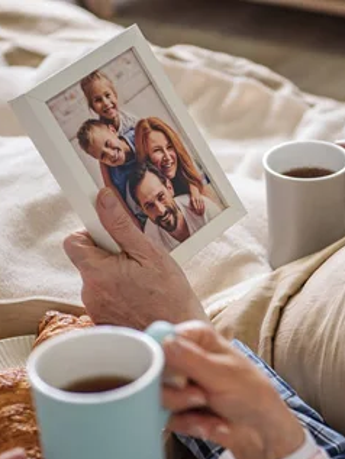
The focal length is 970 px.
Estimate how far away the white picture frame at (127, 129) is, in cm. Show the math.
Edge pixels: (70, 64), (191, 258)
True size ≈ 26.4 cm
Apparent size = √((191 - 70)² + (258 - 64)²) = 229 px
Depth = focal length · true size / apparent size = 970 · 26.4 / 229 = 111.8 cm
